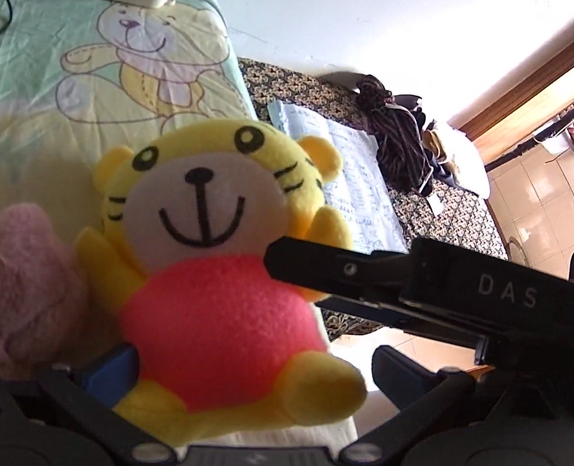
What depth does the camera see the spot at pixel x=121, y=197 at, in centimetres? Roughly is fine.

16 centimetres

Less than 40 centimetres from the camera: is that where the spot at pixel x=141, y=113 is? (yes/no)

Yes

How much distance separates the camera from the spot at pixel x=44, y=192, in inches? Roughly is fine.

7 inches

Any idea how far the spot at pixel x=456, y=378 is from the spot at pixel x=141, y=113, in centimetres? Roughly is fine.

27 centimetres

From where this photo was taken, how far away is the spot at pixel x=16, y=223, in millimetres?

117 millimetres

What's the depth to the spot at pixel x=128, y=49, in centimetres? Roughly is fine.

28 centimetres

